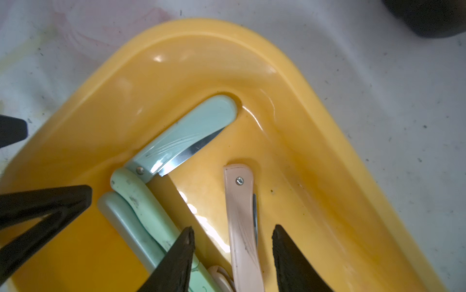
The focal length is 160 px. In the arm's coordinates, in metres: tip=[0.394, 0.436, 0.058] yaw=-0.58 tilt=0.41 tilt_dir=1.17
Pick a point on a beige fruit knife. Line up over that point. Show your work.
Beige fruit knife: at (238, 177)
Going straight down, the gripper lands at: (234, 216)
Error right in the image ≈ 0.003 m
Error up in the image ≈ 0.026 m
Image right, in the arm's axes = (cos(yaw), sin(yaw)) = (cos(-0.58), sin(-0.58)) = (0.836, -0.548)
Image up, in the arm's axes = (-sin(yaw), cos(yaw)) = (0.548, 0.836)
Move = error right × image right + error up × image up = 0.003 × (0.836, -0.548) + 0.026 × (0.548, 0.836) = (0.017, 0.020) m
Goal = tip + move = (0.394, 0.436) + (0.017, 0.020) = (0.411, 0.456) m
Length of the move = √(0.017² + 0.020²) = 0.026 m
Lined up to begin with (within 0.02 m)? 0.026 ≥ 0.02, so no
